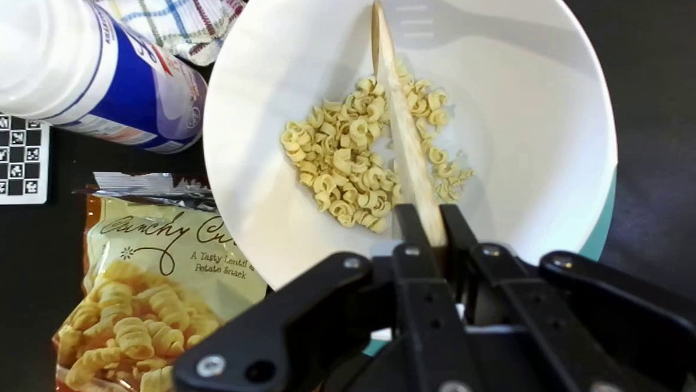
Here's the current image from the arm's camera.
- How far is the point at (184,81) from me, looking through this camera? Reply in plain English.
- Somewhere near 440 mm.
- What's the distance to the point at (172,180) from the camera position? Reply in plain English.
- Looks like 471 mm.
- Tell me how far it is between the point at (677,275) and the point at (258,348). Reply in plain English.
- Close to 462 mm.
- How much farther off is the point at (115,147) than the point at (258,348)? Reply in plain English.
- Around 433 mm, I think.
